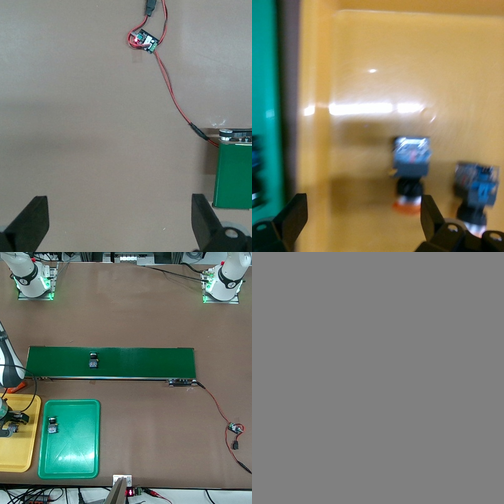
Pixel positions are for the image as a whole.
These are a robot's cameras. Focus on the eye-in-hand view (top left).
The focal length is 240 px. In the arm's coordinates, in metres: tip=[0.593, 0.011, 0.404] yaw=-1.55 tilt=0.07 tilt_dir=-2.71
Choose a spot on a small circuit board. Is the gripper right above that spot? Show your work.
Small circuit board: at (144, 39)
Where the gripper would land: (127, 108)
Offset right in the image ≈ 0.040 m
Offset up in the image ≈ 0.155 m
Image right, in the arm's axes = (cos(yaw), sin(yaw)) = (cos(-1.55), sin(-1.55)) = (0.021, -1.000)
Image up, in the arm's axes = (-sin(yaw), cos(yaw)) = (1.000, 0.021)
Move = offset right × image right + offset up × image up = 0.040 × (0.021, -1.000) + 0.155 × (1.000, 0.021) = (0.156, -0.037) m
New position = tip + move = (0.593, 0.011) + (0.156, -0.037) = (0.749, -0.026) m
Distance to move = √(0.156² + (-0.037)²) = 0.160 m
Lined up (within 0.02 m)? 0.160 ≥ 0.02, so no
